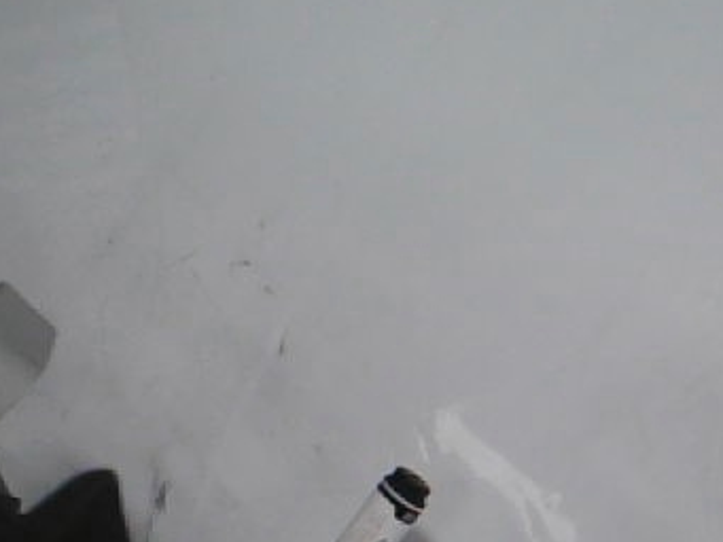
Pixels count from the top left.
How far is the spot at pixel (478, 20) from where the picture was taken? 435 mm
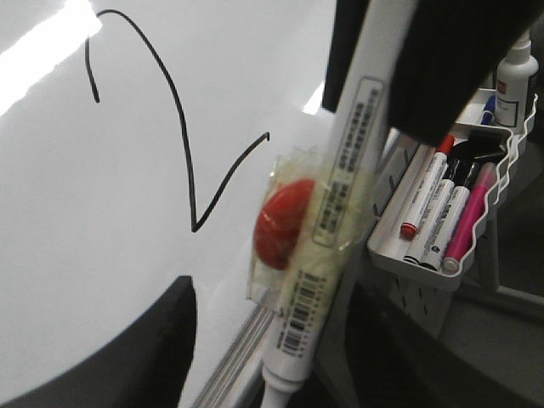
How far is the spot at pixel (250, 195) from where the picture was taken? 247 mm
